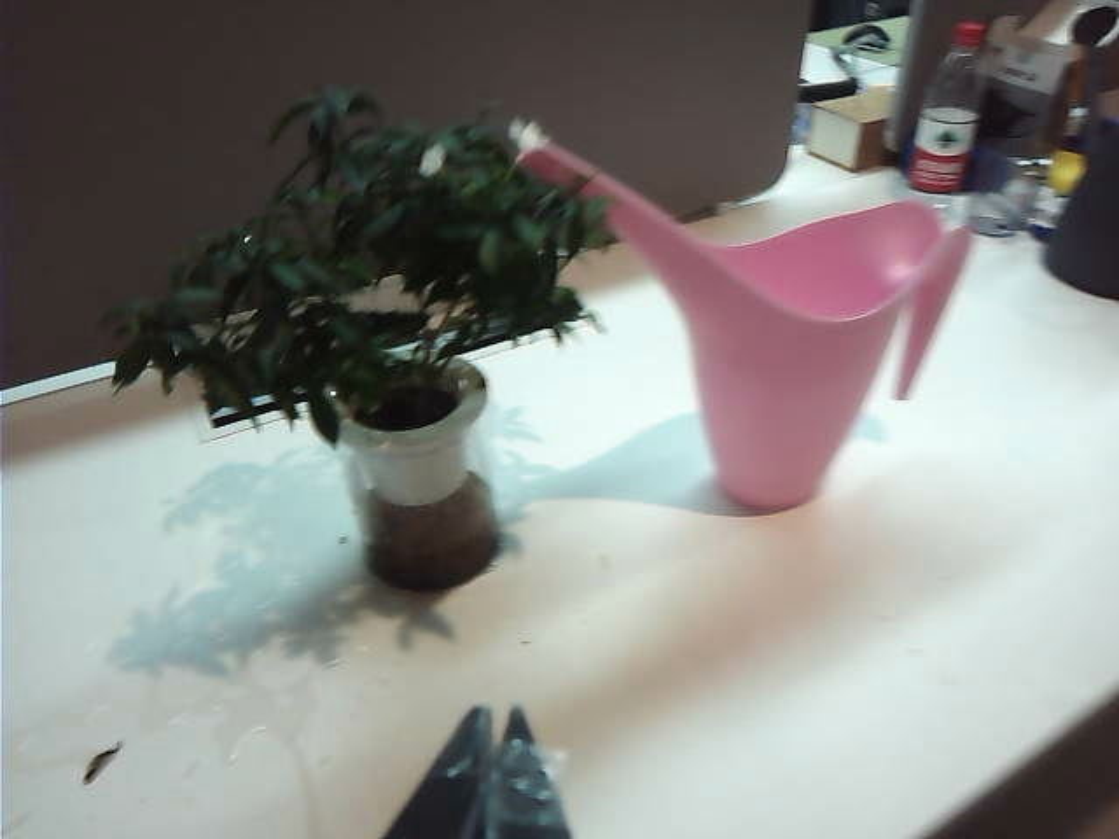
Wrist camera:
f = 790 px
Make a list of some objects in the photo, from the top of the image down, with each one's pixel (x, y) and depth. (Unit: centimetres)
1. small cardboard box: [1032, 83]; 115.9 cm
2. computer monitor: [913, 104]; 115.4 cm
3. computer monitor: [133, 131]; 67.0 cm
4. small cardboard box: [847, 133]; 121.0 cm
5. plastic bottle: [945, 135]; 102.0 cm
6. plastic bottle: [1067, 168]; 111.9 cm
7. potted green plant: [355, 296]; 41.6 cm
8. pink watering can: [791, 331]; 48.9 cm

